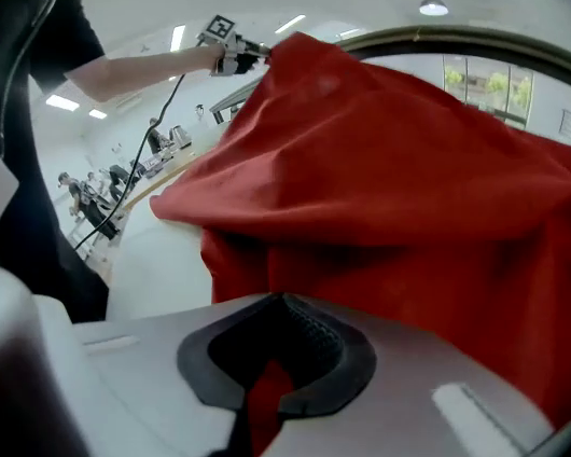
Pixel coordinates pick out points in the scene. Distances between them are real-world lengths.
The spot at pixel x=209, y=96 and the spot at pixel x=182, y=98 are 1.1 m apart.
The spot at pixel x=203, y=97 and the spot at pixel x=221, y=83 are 1.0 m apart.
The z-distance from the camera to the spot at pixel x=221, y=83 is 4.8 m.
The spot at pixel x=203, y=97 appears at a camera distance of 4.8 m.
